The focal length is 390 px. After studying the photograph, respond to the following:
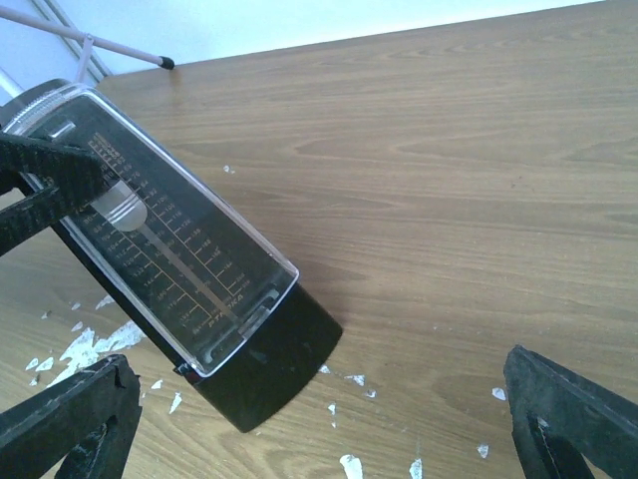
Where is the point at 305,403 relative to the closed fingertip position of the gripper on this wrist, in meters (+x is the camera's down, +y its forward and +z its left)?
(0.070, 0.150, 0.010)

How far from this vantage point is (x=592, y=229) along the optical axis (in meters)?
0.256

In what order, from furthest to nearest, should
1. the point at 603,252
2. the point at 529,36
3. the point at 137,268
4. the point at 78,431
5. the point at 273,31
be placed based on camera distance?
the point at 273,31 > the point at 529,36 > the point at 603,252 > the point at 137,268 > the point at 78,431

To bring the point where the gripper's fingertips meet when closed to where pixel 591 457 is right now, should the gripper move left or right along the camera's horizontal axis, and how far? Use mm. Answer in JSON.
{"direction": "right", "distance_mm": 46}

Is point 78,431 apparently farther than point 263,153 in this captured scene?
No

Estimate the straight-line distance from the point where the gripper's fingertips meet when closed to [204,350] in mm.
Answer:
126

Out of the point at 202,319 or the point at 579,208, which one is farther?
the point at 579,208

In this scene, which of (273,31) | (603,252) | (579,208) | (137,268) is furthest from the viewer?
(273,31)

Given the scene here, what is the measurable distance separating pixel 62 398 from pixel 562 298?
0.254 metres

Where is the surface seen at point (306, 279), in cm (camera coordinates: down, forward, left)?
(3.0, 30.5, 1.1)

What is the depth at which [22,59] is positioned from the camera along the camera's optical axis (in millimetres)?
686

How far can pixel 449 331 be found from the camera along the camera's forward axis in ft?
0.802

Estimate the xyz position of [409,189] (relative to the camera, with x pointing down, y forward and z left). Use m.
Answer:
(-0.044, 0.329, -0.075)

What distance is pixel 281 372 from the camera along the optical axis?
0.235m

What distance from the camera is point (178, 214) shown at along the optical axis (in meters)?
0.193

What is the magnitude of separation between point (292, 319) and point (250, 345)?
0.094 feet

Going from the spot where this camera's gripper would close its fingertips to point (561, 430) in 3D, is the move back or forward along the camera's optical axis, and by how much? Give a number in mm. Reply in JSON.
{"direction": "back", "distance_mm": 22}

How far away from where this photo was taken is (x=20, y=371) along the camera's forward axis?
1.116 ft

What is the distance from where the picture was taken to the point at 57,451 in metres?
0.067

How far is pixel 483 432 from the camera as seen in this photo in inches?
8.08

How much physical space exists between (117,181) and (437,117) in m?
0.298

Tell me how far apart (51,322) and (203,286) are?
0.264 metres

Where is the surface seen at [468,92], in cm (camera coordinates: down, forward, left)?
(-14.7, 38.3, -14.6)

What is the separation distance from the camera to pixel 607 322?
21.9 cm

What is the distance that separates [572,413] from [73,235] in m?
0.192

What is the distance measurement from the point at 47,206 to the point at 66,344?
0.273 metres

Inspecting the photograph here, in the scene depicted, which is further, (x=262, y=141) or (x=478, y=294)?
(x=262, y=141)
